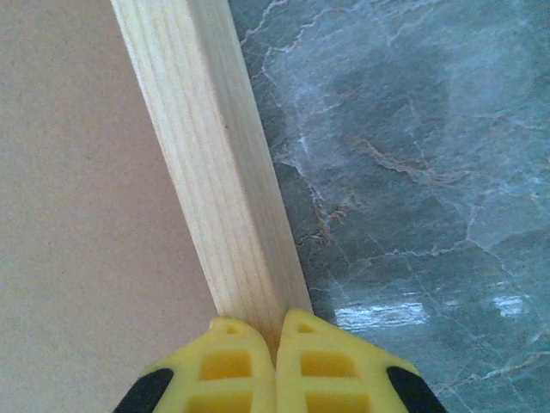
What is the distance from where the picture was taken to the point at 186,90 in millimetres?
79

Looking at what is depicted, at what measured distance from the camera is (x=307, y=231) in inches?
4.13

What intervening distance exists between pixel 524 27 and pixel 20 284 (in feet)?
0.64

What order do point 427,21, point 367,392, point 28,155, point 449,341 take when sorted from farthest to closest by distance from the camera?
point 28,155 > point 449,341 > point 427,21 > point 367,392

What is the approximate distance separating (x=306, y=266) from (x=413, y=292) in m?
0.03

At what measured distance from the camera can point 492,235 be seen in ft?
0.30

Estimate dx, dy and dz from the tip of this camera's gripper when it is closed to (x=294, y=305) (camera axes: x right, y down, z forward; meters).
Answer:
(0.004, -0.007, 0.001)

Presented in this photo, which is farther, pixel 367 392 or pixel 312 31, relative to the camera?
pixel 312 31

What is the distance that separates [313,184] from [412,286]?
0.140 feet

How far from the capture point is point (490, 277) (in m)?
0.09

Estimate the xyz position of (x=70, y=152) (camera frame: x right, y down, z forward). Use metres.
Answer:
(-0.074, -0.018, 0.119)

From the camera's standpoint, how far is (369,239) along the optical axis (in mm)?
100

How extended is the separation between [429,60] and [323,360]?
75 mm

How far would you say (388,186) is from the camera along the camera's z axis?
9.4 cm

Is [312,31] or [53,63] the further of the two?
[53,63]

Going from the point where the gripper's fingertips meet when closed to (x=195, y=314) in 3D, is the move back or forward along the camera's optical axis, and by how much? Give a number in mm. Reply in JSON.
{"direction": "forward", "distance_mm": 28}

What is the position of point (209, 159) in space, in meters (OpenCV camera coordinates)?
(-0.017, -0.011, 0.082)

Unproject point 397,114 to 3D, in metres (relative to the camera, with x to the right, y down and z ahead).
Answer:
(0.031, -0.023, 0.088)

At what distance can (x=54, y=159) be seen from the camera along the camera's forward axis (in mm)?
121

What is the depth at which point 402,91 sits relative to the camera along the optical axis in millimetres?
86

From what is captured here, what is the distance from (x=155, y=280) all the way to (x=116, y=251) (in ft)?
0.06

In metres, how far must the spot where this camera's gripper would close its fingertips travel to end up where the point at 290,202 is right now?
0.04

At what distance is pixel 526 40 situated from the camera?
76 mm

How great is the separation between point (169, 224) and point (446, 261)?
0.290 ft

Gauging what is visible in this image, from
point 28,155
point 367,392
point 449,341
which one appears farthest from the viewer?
point 28,155

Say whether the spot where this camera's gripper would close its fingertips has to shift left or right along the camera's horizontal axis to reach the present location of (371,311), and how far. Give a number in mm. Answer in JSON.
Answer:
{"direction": "right", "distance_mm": 29}

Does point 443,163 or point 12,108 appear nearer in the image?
point 443,163
